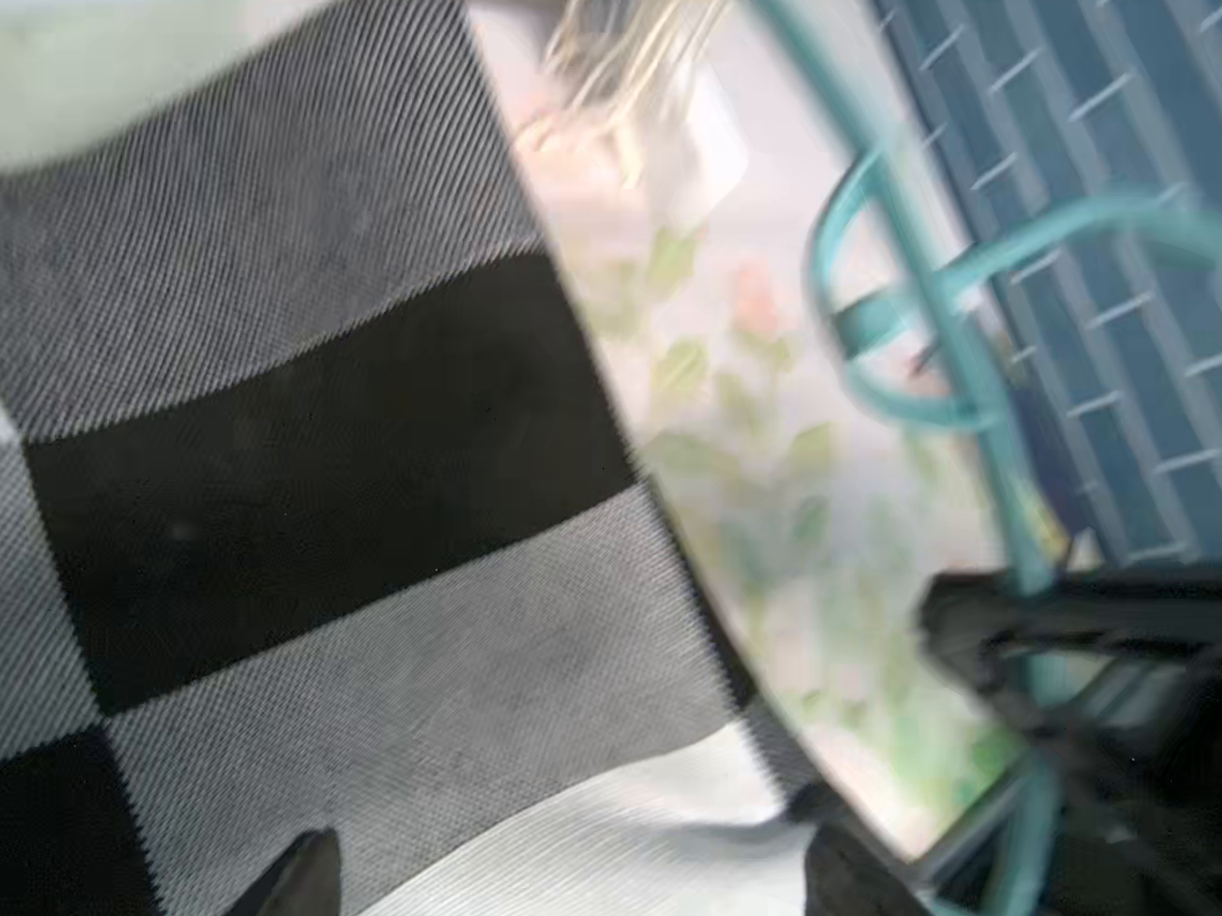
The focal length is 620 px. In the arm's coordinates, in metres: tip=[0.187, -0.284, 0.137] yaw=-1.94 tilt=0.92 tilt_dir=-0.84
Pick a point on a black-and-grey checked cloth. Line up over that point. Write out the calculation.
Black-and-grey checked cloth: pixel (246, 555)
Spot straight below the gripper: (376, 770)
Error right in the picture ≈ -0.044 m
Error up in the picture ≈ 0.056 m
Picture right, in the arm's axes = (cos(yaw), sin(yaw)) = (cos(-1.94), sin(-1.94)) = (-0.361, -0.933)
Picture up, in the arm's axes = (-sin(yaw), cos(yaw)) = (0.933, -0.361)
Move = error right × picture right + error up × picture up = -0.044 × (-0.361, -0.933) + 0.056 × (0.933, -0.361) = (0.068, 0.021) m
Goal = tip + move = (0.187, -0.284) + (0.068, 0.021) = (0.255, -0.263) m
Length of the move = √(0.068² + 0.021²) = 0.071 m
Lined up before moving (within 0.02 m)? 0.071 ≥ 0.02, so no
